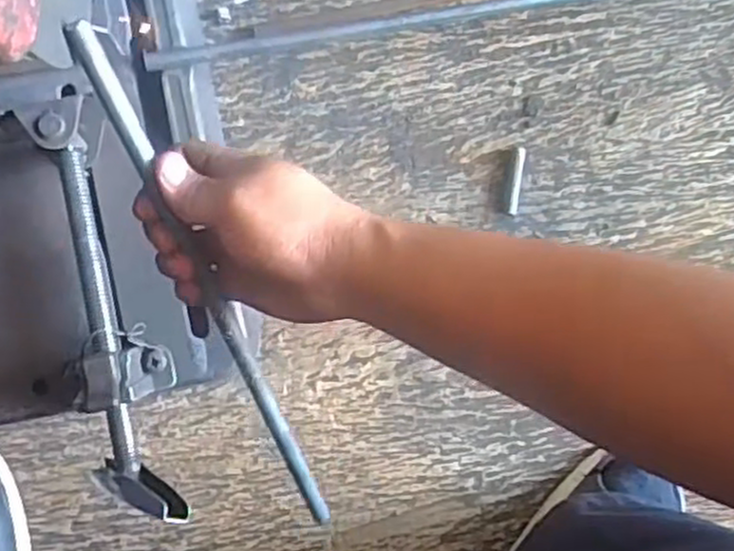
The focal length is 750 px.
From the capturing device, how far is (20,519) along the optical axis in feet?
1.94

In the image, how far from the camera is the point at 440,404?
2.085 feet

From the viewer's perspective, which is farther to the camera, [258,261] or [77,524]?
[77,524]

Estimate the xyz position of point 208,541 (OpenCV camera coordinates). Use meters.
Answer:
(-0.129, 0.215, 0.612)

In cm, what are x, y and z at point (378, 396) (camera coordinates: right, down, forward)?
(1.0, 10.1, 62.9)

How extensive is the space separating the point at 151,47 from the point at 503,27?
0.29 meters

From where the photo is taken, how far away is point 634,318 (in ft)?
0.93

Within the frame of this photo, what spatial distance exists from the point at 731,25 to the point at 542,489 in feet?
1.43

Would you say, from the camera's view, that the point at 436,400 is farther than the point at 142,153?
Yes

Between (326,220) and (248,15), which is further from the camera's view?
(248,15)

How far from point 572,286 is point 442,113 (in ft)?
1.20

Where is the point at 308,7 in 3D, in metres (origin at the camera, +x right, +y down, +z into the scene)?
(-0.049, -0.223, 0.626)

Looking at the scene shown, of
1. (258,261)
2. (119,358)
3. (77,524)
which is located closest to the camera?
(258,261)

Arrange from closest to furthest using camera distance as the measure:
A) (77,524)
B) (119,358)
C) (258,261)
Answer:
1. (258,261)
2. (119,358)
3. (77,524)

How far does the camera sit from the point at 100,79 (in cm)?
35.1

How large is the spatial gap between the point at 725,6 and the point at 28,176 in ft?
1.95

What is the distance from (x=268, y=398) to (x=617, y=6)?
1.494 feet

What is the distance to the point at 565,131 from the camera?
25.42 inches

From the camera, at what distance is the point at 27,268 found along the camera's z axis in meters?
0.54

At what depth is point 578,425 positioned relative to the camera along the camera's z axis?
12.79 inches

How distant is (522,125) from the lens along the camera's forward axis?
0.64 metres

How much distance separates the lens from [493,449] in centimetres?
63.9

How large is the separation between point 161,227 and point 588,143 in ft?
1.32
